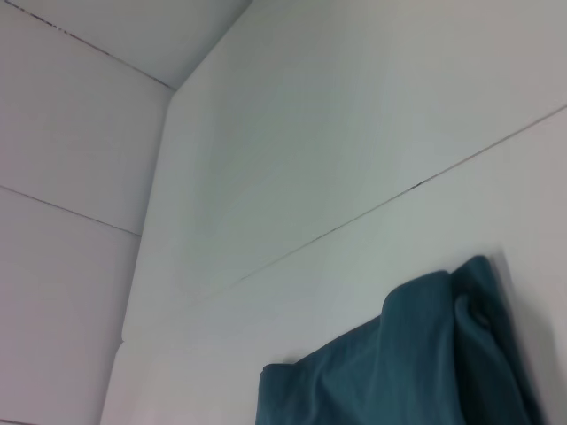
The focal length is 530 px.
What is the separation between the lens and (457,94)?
1.587ft

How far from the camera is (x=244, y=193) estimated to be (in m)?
0.773

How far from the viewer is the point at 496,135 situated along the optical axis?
429 mm

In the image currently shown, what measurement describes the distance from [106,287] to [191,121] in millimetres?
366

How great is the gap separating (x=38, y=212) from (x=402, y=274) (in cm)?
78.2

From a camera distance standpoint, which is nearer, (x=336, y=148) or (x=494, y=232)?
(x=494, y=232)

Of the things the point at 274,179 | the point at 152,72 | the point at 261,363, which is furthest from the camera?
the point at 152,72

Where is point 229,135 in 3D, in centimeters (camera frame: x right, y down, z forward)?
(-10.1, -13.4, 90.1)

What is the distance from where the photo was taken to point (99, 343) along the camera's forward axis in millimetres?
983

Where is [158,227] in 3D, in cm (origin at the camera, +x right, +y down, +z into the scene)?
(-25.1, 2.4, 103.1)

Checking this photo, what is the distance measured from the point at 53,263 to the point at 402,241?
739 millimetres

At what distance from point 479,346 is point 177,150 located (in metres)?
0.860

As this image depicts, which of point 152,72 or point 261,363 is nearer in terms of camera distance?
point 261,363

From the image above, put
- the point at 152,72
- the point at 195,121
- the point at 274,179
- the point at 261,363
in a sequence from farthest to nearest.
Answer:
the point at 152,72, the point at 195,121, the point at 274,179, the point at 261,363

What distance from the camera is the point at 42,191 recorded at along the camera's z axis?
1.018m

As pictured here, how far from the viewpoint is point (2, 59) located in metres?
1.055

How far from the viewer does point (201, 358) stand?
0.704 metres

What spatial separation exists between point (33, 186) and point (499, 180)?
878 mm

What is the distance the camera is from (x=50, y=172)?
3.417 ft

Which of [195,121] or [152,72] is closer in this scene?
[195,121]

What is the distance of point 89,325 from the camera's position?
98.3 centimetres

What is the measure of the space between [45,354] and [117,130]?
0.488 m

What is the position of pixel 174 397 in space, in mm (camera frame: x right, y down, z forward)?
(-155, 246, 728)
